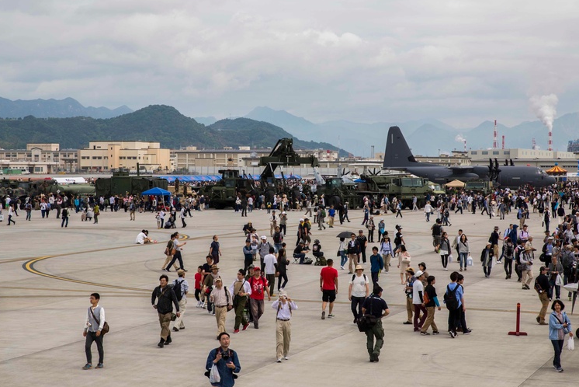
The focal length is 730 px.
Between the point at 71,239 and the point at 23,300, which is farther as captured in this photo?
the point at 71,239

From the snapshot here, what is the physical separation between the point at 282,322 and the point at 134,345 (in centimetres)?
331

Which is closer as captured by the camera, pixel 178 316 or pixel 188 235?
pixel 178 316

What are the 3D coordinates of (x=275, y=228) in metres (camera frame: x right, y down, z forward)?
(-0.56, 1.45, 29.78)

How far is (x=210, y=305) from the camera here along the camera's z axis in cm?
1808

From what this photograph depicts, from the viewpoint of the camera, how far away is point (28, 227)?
45.5m

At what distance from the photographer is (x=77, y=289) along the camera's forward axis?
21.6 m

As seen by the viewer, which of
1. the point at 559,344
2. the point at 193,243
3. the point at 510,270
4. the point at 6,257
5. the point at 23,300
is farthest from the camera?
the point at 193,243

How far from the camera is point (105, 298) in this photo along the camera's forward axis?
20.1 metres

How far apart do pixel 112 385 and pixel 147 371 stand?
1007mm

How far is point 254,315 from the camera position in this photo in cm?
1644

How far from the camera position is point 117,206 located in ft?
211

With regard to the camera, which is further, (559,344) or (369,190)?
(369,190)

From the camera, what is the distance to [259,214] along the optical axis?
5720cm

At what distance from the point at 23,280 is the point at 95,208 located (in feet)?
79.4

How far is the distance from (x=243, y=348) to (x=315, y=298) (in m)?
6.18

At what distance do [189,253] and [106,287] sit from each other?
8.80 metres

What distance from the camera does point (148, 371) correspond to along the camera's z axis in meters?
12.7

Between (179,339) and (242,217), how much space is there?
3815 centimetres

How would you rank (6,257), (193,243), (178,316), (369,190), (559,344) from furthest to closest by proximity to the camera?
(369,190) > (193,243) > (6,257) > (178,316) > (559,344)

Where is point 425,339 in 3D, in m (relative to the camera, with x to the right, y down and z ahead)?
(2.89, 3.09, 15.54)

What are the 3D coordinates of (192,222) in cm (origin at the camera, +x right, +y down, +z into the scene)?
(-650, 194, 4844)

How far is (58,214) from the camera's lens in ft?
174
